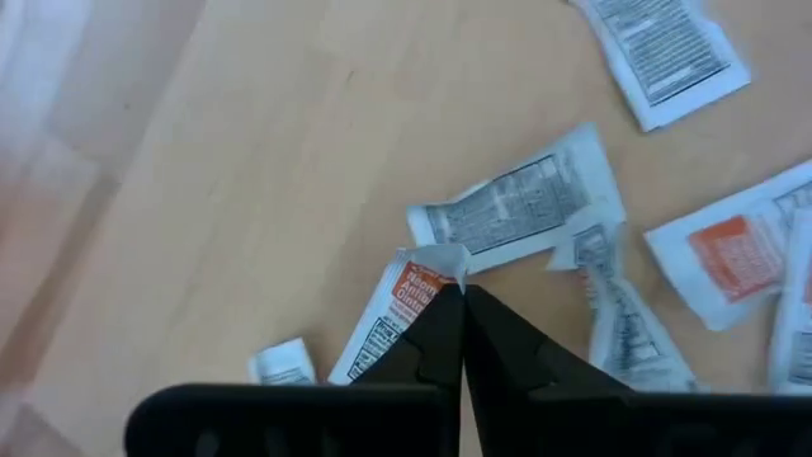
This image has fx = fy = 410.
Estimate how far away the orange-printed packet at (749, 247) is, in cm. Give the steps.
Real span ≈ 3.0 cm
Opposite edges: (727, 198), (772, 298)
Apparent span = √((772 − 727)² + (298 − 198)²) = 110 px
Distance from the camera = focal length × real span / apparent span = 410 × 3.0 / 110 = 11.2 cm
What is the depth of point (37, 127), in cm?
17.2
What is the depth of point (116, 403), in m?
0.16
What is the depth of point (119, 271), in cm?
16.2
